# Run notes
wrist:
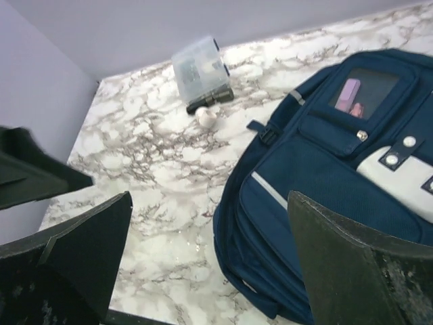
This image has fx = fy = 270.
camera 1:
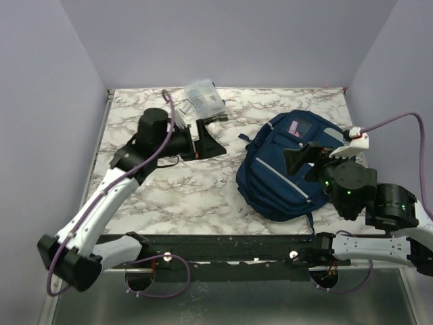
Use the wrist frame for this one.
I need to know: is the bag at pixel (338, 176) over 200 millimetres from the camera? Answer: Yes
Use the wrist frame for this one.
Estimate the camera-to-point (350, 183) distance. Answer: Estimated at 365 millimetres.
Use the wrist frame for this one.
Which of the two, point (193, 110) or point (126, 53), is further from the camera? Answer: Point (126, 53) is deeper.
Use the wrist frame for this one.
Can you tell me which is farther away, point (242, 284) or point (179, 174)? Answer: Point (179, 174).
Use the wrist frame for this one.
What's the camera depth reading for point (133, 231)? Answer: 612 millimetres, roughly.
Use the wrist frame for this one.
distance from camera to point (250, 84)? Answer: About 677 millimetres.
